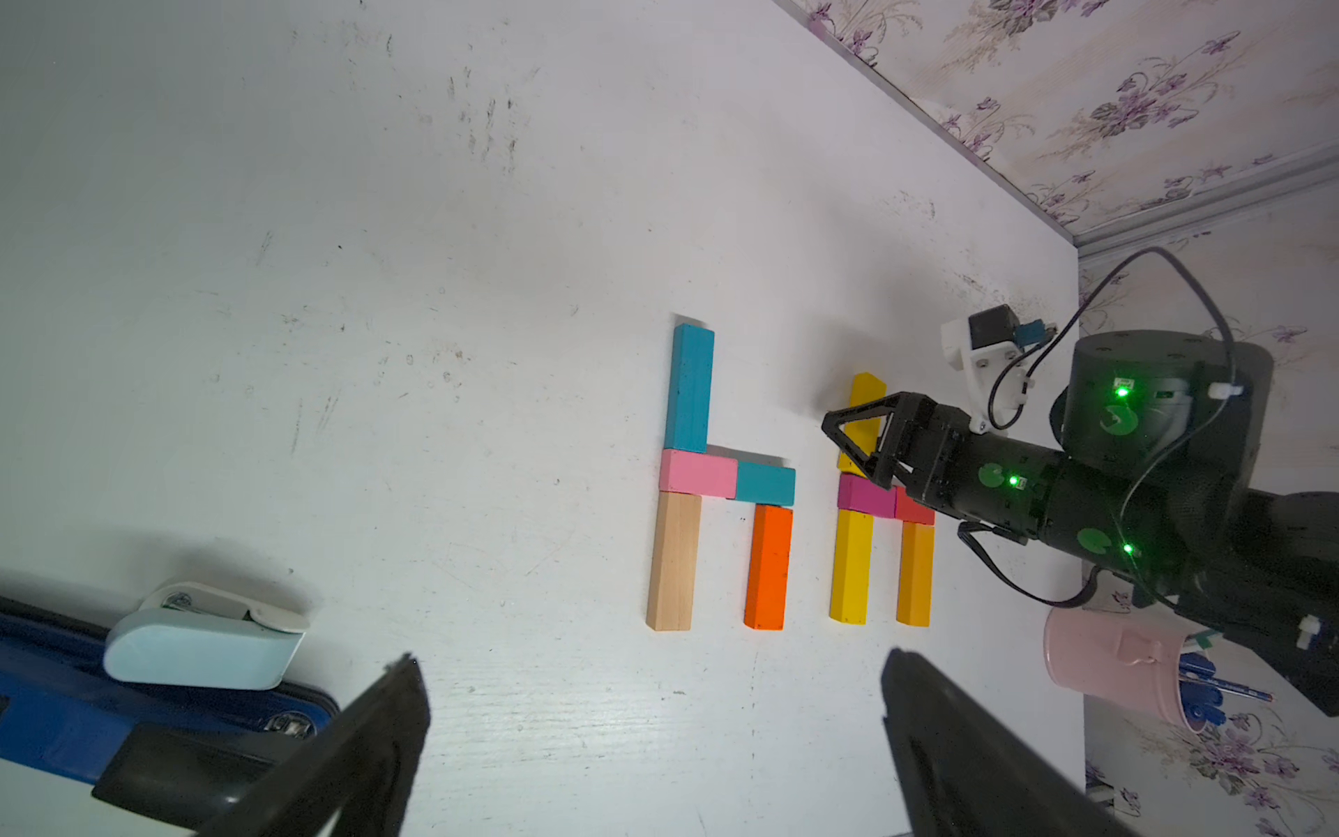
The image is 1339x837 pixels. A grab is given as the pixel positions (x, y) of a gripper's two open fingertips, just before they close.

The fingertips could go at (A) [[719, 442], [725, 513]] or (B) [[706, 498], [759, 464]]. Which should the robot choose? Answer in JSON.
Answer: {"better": "A", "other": "too_narrow"}

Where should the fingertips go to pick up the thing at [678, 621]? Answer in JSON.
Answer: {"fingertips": [[711, 520], [720, 435]]}

